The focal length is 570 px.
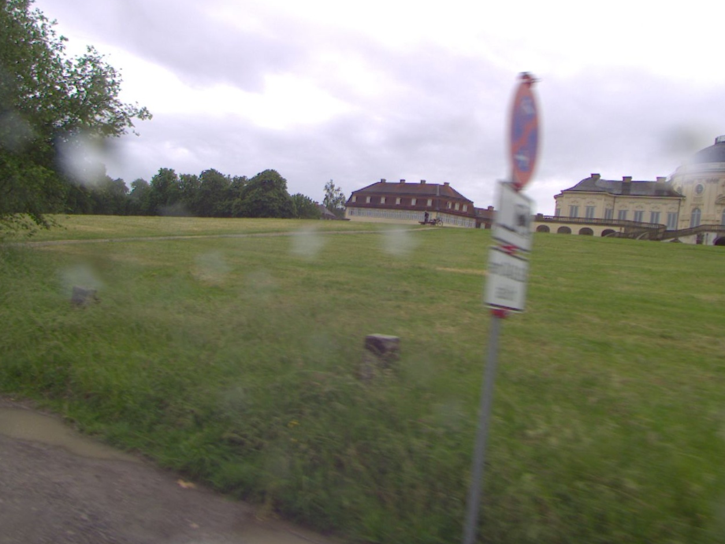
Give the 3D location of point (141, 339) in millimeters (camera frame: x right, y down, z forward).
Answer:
(-2712, 791, 6865)

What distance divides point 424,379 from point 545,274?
12.6 metres

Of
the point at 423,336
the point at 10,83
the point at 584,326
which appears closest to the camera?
the point at 423,336

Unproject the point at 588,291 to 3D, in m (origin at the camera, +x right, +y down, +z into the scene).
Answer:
(5.14, 0.42, 13.18)

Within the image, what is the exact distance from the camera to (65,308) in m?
7.59

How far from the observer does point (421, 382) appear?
17.8ft

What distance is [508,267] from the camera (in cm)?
328

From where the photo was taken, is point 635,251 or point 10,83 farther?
point 635,251

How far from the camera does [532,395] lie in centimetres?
546

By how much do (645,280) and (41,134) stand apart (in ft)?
53.7

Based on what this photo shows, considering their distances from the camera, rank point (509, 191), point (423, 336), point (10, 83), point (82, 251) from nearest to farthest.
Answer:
point (509, 191)
point (423, 336)
point (10, 83)
point (82, 251)

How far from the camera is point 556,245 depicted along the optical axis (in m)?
32.1

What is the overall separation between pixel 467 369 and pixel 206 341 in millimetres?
2690

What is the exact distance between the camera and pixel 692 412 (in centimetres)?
449

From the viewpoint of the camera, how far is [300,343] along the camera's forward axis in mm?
6422

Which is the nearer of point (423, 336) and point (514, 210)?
point (514, 210)

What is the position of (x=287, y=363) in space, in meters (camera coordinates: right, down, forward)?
(-0.74, 0.87, 5.63)

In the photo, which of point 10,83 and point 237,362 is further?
point 10,83

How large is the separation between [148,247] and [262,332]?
13353mm

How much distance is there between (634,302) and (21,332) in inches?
432

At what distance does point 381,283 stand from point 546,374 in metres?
7.08

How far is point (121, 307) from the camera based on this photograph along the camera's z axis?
7486 millimetres

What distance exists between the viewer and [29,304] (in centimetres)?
761
